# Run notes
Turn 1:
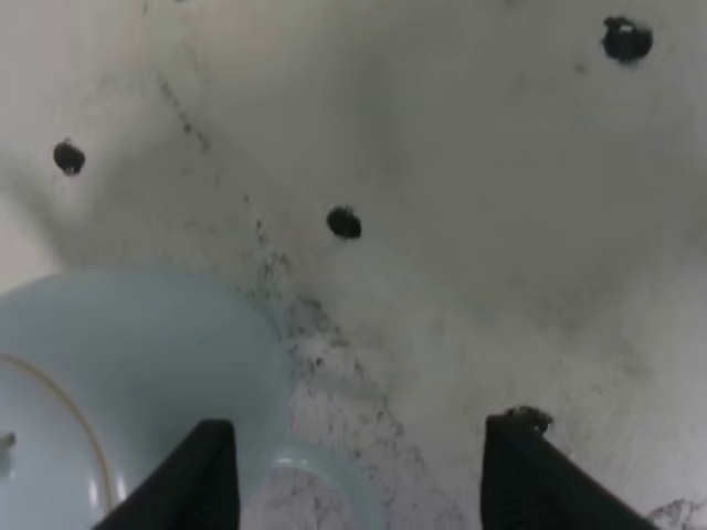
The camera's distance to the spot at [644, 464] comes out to 6.2 inches.
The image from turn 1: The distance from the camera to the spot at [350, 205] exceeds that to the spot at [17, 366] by 1.8 inches.
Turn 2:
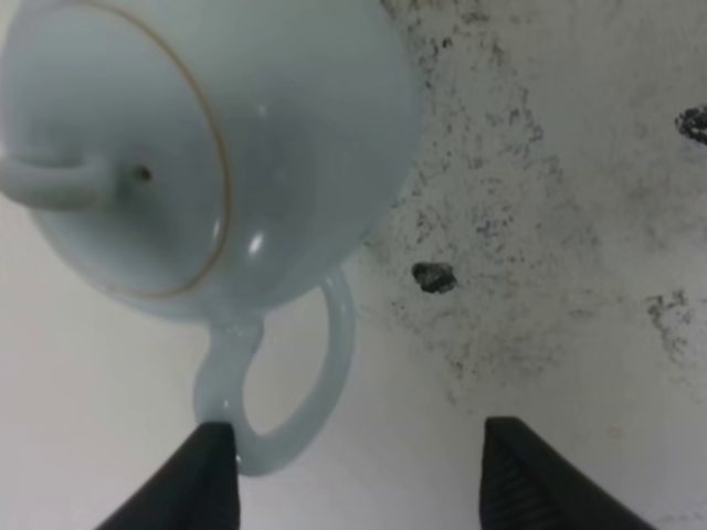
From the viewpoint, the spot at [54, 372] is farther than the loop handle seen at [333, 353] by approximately 3.0 inches.
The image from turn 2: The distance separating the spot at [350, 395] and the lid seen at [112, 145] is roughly 4.7 inches.
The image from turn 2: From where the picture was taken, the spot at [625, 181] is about 5.6 inches away.
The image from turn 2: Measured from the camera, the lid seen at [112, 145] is 4.3 inches away.
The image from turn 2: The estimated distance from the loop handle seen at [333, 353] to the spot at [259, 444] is 2.1 inches.
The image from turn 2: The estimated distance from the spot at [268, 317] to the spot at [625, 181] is 4.4 inches.
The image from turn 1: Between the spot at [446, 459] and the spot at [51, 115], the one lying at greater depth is the spot at [51, 115].
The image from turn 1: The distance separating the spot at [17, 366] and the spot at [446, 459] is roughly 4.1 inches.
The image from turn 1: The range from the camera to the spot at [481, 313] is 6.5 inches.
